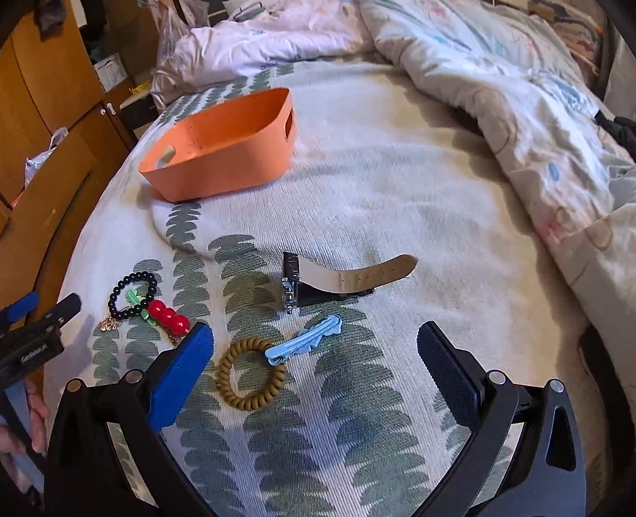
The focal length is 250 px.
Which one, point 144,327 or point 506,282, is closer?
point 506,282

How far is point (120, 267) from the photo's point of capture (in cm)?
23.7

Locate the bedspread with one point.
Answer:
[400, 188]

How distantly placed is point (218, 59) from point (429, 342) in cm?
73.5

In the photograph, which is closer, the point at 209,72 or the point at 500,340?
the point at 500,340

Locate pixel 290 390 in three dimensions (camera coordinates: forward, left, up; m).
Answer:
(0.149, 0.018, -0.087)

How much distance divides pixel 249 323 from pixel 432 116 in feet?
1.262

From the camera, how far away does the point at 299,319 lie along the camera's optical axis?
0.593 ft

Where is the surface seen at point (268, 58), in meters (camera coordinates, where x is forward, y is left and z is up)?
(0.493, 0.127, 0.523)

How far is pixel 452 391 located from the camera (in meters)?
0.072

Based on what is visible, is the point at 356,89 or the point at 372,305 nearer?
the point at 372,305

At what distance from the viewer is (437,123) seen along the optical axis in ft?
1.000

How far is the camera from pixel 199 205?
273 millimetres

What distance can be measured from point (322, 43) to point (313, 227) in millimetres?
625

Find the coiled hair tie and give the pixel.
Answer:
(251, 372)

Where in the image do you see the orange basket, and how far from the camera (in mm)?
(222, 155), 215 mm

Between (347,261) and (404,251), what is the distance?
4.8 cm

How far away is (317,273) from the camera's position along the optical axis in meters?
0.178

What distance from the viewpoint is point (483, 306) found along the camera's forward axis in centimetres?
16.3

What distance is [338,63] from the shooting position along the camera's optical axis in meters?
0.504
